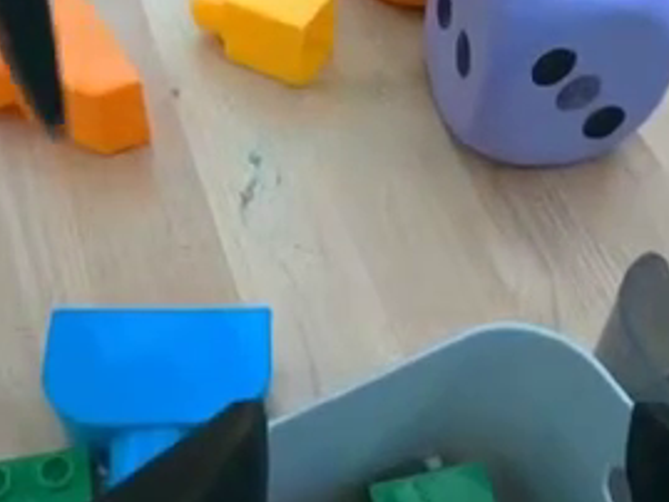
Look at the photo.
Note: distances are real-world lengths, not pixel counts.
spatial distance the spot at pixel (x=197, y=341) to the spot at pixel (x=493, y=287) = 111 mm
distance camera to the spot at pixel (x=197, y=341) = 235 mm
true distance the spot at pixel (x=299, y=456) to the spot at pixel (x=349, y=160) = 163 mm
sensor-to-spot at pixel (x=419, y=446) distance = 210 mm
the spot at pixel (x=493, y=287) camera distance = 287 mm
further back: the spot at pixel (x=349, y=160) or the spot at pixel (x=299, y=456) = the spot at pixel (x=349, y=160)
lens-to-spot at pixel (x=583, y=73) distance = 285 mm
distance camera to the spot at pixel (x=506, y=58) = 279 mm
